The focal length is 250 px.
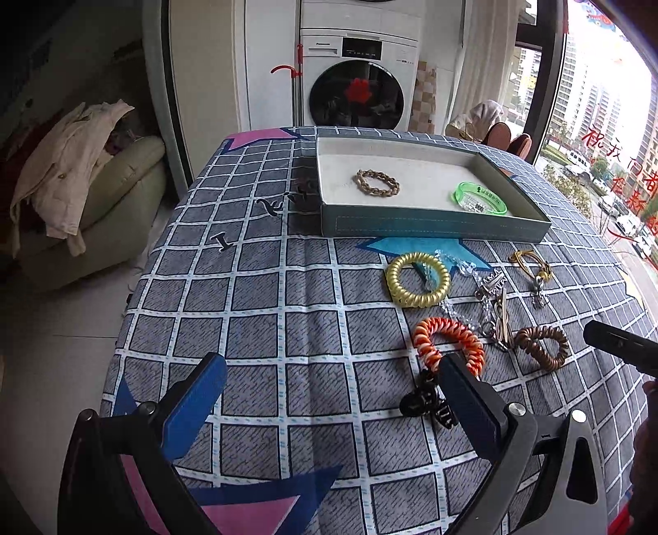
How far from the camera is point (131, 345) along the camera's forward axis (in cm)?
14.9

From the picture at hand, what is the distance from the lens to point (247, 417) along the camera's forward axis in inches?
5.12

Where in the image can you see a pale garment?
[70,173]

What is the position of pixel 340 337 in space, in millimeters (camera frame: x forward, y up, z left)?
(167, -37, -6)

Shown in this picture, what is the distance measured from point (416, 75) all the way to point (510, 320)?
4.742 feet

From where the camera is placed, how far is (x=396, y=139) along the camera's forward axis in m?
0.352

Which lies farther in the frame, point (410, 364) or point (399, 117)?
point (399, 117)

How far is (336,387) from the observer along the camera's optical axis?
0.471 feet

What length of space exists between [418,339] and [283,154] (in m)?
0.353

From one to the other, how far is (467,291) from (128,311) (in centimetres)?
29.4

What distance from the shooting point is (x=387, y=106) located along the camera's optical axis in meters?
1.082

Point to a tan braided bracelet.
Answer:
(378,182)

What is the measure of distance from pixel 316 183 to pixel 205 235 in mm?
147

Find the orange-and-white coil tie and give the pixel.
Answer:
[448, 341]

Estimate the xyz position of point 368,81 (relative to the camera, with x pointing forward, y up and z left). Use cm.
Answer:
(96.7, 99.7, -18.2)

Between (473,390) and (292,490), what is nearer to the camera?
(473,390)

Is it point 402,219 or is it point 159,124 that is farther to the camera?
point 159,124

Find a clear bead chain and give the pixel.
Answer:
[461, 288]

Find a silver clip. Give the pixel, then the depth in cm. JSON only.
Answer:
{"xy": [491, 284], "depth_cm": 19.3}

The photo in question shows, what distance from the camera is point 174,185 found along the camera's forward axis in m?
1.073

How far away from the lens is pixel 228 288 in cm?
19.3

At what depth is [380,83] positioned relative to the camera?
980mm

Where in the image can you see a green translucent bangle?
(481, 198)
